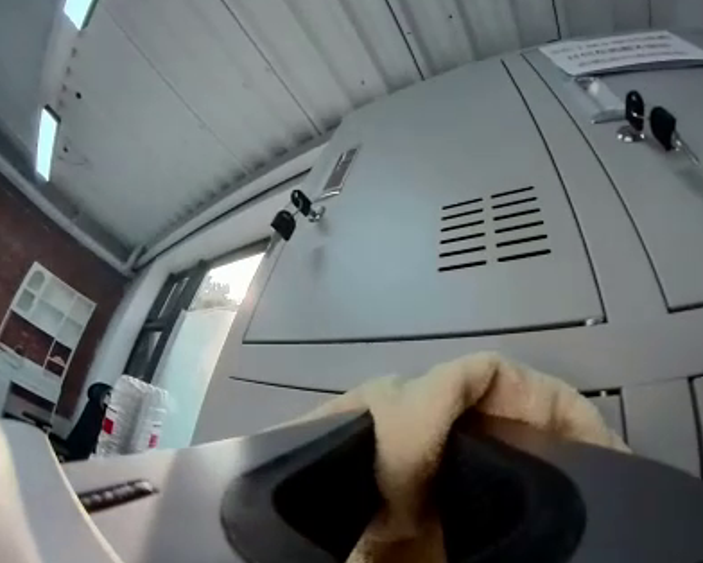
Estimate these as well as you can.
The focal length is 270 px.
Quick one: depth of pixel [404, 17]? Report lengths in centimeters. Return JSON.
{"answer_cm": 94.5}
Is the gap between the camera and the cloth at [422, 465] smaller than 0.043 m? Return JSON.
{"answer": false}
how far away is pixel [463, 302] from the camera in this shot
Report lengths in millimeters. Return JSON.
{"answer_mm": 134}
